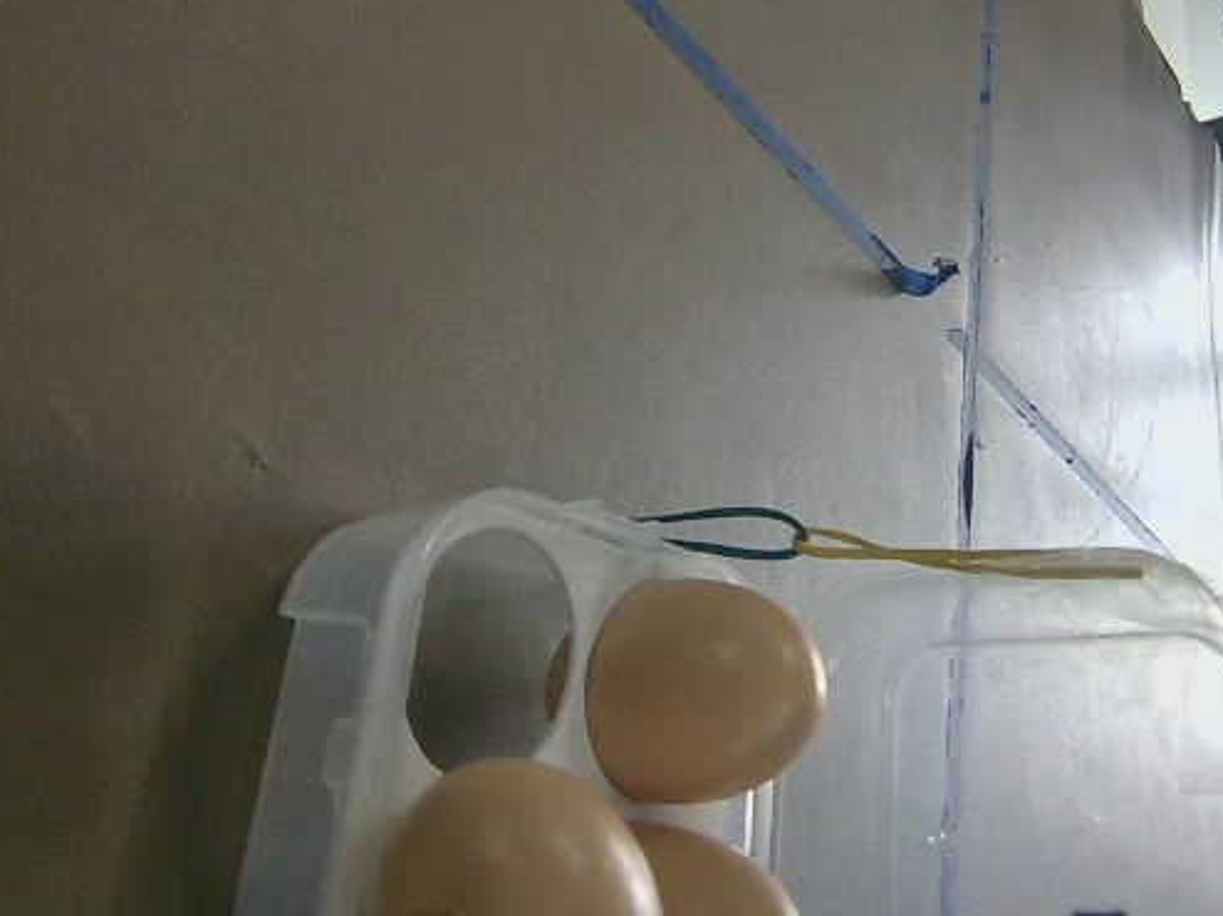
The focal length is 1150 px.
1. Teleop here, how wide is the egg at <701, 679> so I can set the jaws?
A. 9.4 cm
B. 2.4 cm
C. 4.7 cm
C
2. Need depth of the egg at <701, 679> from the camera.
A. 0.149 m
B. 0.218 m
B
